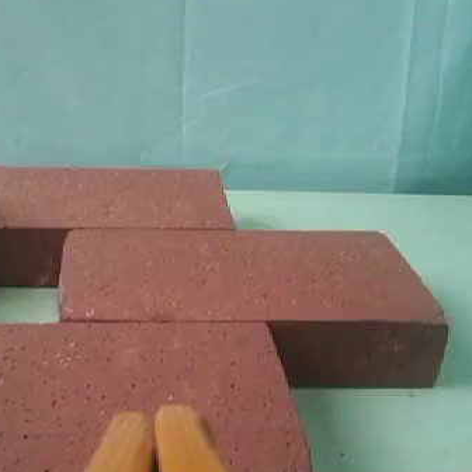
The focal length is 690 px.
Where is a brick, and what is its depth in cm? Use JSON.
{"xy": [354, 320], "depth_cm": 40.3}
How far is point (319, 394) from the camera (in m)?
0.421
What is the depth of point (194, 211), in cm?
52.6
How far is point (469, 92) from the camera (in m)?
0.652
